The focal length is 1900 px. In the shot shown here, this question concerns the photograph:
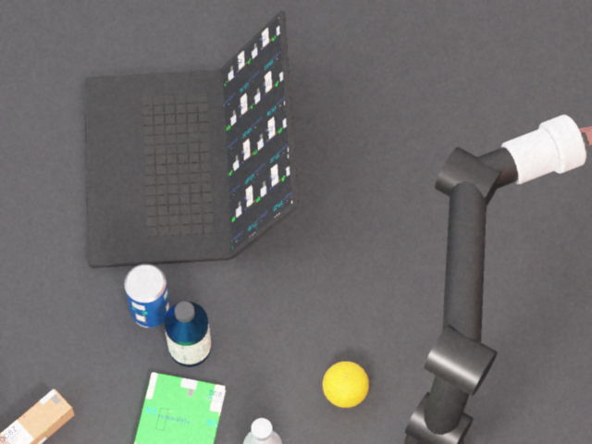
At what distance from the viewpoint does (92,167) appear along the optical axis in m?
3.218

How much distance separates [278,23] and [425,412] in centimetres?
70.4

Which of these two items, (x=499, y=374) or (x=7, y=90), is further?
(x=7, y=90)

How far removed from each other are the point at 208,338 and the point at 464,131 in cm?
59.3

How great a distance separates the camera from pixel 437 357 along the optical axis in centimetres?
268.3

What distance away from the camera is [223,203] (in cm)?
319.1

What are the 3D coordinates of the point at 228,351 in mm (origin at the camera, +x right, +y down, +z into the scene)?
(-111, 212, 3096)

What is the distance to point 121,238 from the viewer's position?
316.5 cm

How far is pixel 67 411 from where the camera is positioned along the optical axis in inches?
118.71

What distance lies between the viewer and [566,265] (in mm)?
3157

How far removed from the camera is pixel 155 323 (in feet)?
10.154

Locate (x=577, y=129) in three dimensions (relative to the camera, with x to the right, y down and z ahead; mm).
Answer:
(430, -140, 2892)

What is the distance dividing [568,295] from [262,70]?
62.9 cm

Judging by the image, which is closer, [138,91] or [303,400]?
[303,400]

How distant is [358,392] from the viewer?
3007mm

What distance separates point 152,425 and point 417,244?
1.771 feet
